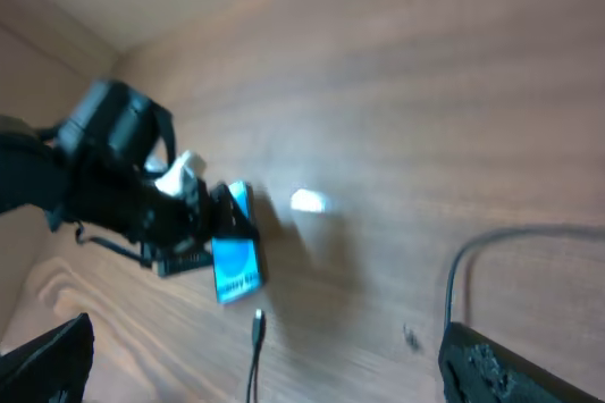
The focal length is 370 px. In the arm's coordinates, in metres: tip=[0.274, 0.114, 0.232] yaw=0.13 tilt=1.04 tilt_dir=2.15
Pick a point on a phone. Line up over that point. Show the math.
Phone: at (235, 269)
Where the gripper would land: (463, 369)
Error right in the picture ≈ -0.219 m
Error up in the picture ≈ 0.110 m
Picture right, in the arm's axes = (cos(yaw), sin(yaw)) = (cos(0.13), sin(0.13)) = (0.992, 0.130)
Picture up, in the arm's axes = (-sin(yaw), cos(yaw)) = (-0.130, 0.992)
Move = error right × picture right + error up × picture up = -0.219 × (0.992, 0.130) + 0.110 × (-0.130, 0.992) = (-0.232, 0.081) m
New position = tip + move = (0.274, 0.114) + (-0.232, 0.081) = (0.042, 0.195) m
Distance to move = √((-0.232)² + 0.081²) = 0.246 m
Lined up before moving (within 0.02 m)? 0.246 ≥ 0.02, so no
